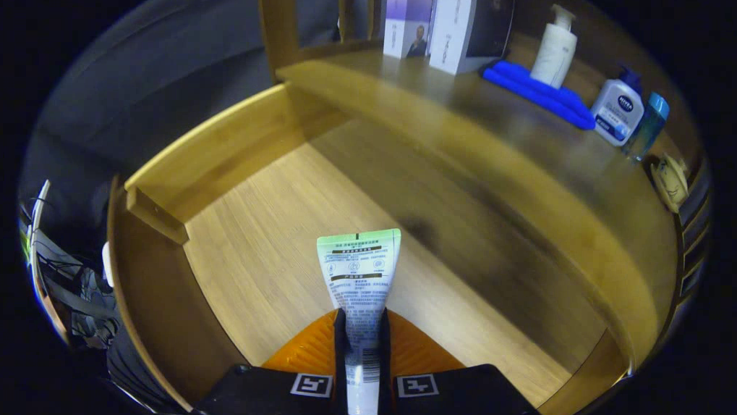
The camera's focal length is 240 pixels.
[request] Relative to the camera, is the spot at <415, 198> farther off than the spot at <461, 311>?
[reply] Yes.
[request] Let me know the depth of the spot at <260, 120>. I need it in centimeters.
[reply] 22.1
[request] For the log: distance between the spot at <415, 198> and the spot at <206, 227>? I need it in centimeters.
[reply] 23.4
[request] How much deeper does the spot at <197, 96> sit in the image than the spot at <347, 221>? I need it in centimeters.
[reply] 28.1
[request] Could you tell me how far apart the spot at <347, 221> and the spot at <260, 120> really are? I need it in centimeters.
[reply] 15.7
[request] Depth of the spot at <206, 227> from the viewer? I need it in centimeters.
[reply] 22.1
